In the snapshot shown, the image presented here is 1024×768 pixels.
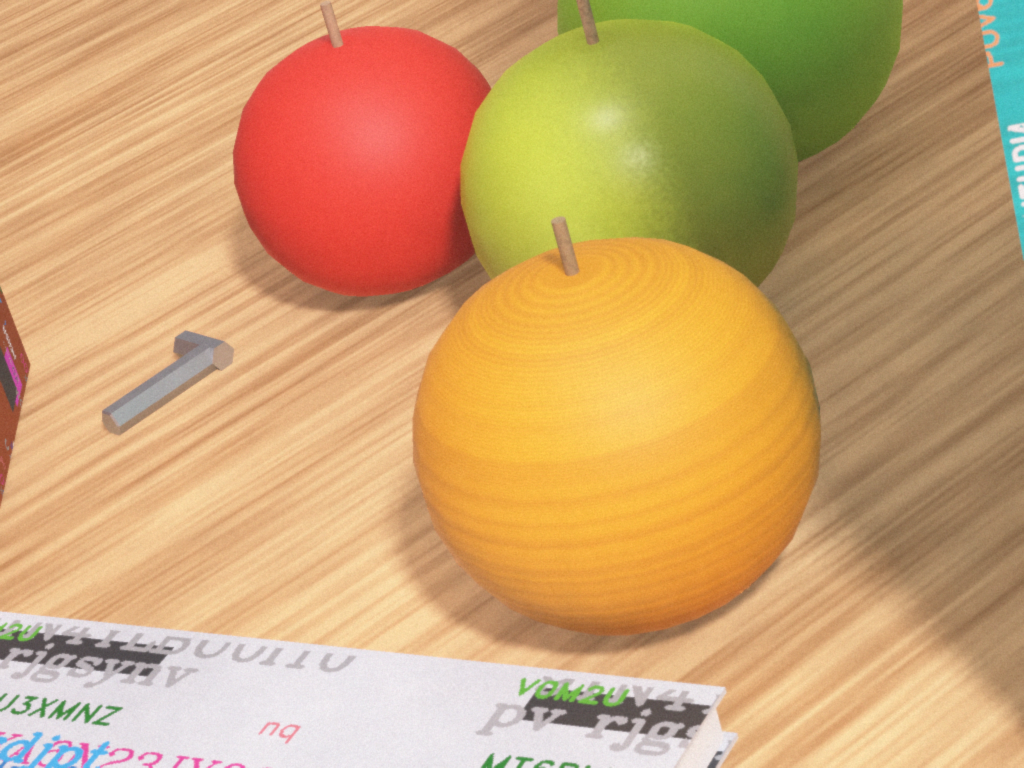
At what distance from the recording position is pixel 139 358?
25.18 inches

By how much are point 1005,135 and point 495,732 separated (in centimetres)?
14.9

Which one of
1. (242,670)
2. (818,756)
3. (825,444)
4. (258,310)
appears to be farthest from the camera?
(258,310)

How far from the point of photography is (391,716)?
0.474 metres

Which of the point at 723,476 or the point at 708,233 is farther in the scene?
the point at 708,233

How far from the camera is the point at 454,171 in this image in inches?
23.81

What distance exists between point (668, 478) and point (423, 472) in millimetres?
47

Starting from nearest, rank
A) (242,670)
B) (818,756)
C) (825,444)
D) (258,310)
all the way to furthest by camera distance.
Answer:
1. (818,756)
2. (242,670)
3. (825,444)
4. (258,310)

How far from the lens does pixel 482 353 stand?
470mm

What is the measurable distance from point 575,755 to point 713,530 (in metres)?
0.044

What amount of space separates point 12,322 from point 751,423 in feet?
0.776

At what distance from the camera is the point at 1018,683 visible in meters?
0.457

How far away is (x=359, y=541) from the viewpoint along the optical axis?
54.7 centimetres

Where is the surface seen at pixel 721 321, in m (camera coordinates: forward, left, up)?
(0.467, -0.035, 0.010)

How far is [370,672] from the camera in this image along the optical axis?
1.599 ft

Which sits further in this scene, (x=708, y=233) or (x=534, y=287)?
(x=708, y=233)

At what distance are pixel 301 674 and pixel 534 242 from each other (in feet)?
0.357

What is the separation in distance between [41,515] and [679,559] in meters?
0.177

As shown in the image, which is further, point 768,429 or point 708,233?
point 708,233

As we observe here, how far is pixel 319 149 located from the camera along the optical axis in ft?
1.969

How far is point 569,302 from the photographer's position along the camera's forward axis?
468 mm

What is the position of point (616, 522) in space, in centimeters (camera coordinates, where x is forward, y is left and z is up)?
(45.8, -1.7, -2.3)

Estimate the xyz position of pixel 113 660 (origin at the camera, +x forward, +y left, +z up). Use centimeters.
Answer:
(51.1, 7.3, -5.0)
